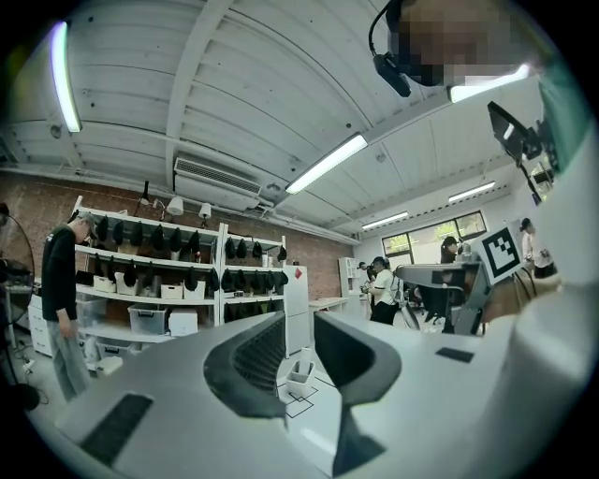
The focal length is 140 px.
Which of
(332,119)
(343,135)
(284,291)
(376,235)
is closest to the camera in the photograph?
(332,119)

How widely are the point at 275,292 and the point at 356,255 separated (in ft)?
12.841

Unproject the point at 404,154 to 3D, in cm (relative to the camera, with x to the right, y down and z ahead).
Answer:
(168.0, -137.3, 171.2)

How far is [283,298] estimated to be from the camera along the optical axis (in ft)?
7.163

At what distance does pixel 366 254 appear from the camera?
4.959 m

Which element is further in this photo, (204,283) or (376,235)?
(376,235)

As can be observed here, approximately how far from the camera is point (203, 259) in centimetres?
207.7

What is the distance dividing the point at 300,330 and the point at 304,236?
2.365 metres

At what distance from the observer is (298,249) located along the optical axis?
142.06 inches

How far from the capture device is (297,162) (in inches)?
79.55

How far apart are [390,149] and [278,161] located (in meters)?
1.722

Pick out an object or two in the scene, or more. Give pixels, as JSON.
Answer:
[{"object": "white holder", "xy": [299, 379]}]

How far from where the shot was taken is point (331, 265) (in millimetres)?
4360

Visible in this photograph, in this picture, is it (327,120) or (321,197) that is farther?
(321,197)

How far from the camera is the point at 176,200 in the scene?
1.495 m

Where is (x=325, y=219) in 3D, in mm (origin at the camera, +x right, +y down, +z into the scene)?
(790, -651, 4085)

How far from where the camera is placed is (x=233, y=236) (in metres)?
1.900

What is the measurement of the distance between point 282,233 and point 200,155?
2.299 meters
